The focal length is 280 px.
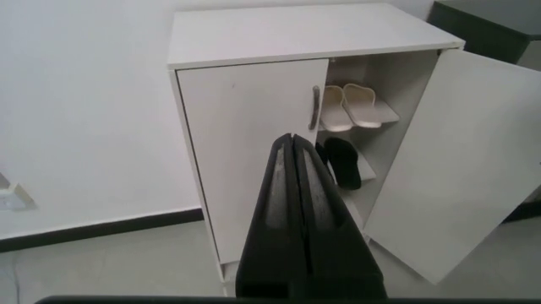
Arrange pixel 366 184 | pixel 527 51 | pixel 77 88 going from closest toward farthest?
pixel 527 51
pixel 77 88
pixel 366 184

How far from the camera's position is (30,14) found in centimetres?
62.5

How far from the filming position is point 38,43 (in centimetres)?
66.3

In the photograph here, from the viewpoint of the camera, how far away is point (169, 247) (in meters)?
1.14

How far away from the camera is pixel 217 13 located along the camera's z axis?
0.66 m

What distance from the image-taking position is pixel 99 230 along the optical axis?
1132mm

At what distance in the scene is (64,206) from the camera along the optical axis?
1024 mm

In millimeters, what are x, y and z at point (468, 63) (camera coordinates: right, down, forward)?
(399, -183, 550)

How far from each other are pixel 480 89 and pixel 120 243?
4.270 ft

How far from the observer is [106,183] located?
0.99 metres

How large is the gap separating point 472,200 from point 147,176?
1.00m

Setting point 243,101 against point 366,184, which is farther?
point 366,184

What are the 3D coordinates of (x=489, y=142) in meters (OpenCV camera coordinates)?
(0.469, -0.027, 0.585)

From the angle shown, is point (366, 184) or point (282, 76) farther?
point (366, 184)

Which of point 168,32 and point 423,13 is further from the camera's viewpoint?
point 423,13

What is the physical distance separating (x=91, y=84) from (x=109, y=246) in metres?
0.71

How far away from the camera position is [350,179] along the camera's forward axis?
0.90 meters

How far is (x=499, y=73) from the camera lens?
523 millimetres

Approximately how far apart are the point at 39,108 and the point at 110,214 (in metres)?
0.50

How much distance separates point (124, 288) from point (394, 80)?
1.17 meters

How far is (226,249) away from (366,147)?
588mm

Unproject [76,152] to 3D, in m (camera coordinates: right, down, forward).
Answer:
(-0.621, -0.008, 0.881)

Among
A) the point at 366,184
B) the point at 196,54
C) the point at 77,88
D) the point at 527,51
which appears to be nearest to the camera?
the point at 196,54
